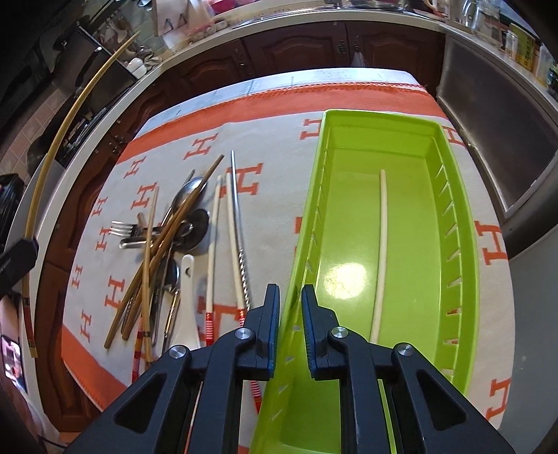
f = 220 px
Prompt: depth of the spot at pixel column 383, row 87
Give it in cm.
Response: 26.2 cm

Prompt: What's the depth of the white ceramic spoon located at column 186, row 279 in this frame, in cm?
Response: 15.8 cm

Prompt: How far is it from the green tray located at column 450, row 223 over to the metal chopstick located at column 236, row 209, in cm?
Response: 19.5 cm

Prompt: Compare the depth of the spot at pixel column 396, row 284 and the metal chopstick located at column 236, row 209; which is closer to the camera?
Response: the spot at pixel column 396, row 284

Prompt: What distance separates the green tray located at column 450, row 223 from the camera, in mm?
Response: 134 mm

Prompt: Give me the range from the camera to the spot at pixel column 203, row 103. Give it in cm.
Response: 36.9 cm

